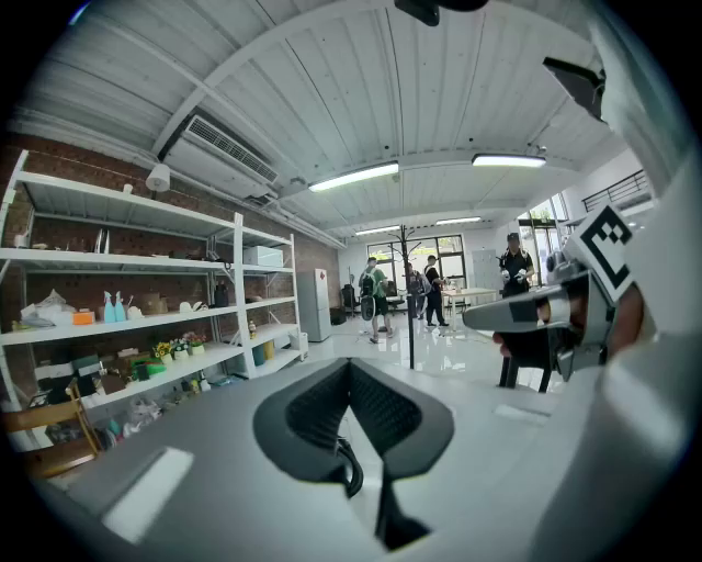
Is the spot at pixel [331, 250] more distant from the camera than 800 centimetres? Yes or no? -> No.
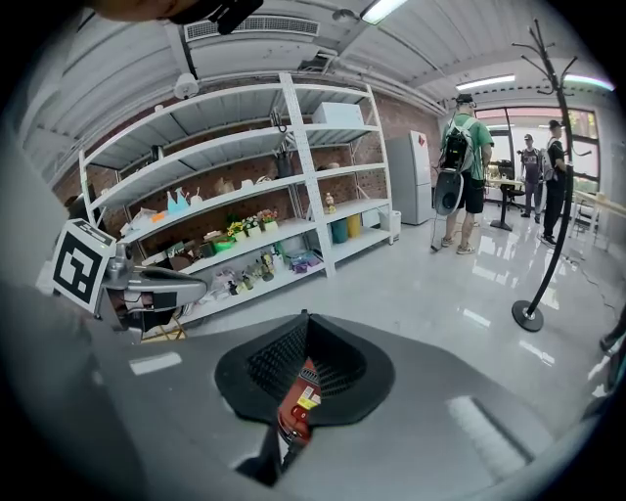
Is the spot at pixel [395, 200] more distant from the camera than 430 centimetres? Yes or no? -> No.
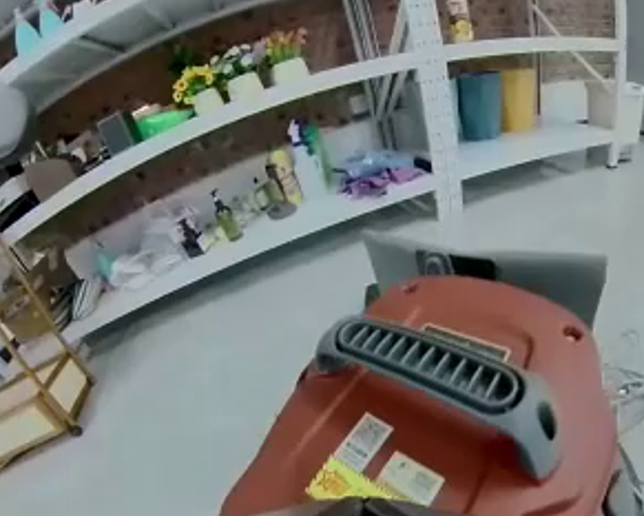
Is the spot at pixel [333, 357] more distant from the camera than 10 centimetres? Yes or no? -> Yes.
